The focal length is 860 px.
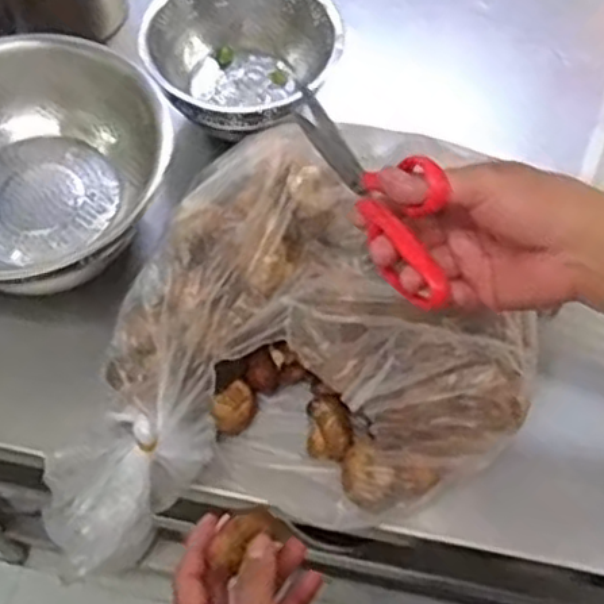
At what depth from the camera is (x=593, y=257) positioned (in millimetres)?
511

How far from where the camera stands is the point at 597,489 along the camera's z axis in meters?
0.771

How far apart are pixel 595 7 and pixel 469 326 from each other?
0.566 metres

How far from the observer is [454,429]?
0.637 metres

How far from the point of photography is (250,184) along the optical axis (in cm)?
70.4

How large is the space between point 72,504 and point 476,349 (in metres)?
0.317

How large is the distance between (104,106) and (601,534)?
0.598 m

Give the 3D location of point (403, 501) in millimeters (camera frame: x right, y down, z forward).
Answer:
(78, 154, 676)

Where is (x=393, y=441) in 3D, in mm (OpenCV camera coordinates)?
(69, 104, 654)

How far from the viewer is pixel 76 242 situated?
78.7 centimetres

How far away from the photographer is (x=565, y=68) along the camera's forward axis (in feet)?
3.391

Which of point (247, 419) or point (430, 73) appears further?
point (430, 73)

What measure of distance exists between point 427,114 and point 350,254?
49.1 centimetres

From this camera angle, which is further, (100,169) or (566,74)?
(566,74)

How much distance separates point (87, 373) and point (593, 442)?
19.17 inches

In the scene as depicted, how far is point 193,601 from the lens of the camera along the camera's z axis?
582mm

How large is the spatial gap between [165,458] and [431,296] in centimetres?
24.5

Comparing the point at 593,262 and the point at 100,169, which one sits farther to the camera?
the point at 100,169

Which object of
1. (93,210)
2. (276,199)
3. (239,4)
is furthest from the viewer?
(239,4)

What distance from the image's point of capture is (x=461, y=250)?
0.580 m

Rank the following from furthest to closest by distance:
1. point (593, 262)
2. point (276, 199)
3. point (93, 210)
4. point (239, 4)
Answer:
point (239, 4) → point (93, 210) → point (276, 199) → point (593, 262)

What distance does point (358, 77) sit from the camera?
1.114 metres

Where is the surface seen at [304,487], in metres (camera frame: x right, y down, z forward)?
(0.002, 0.153, 0.720)
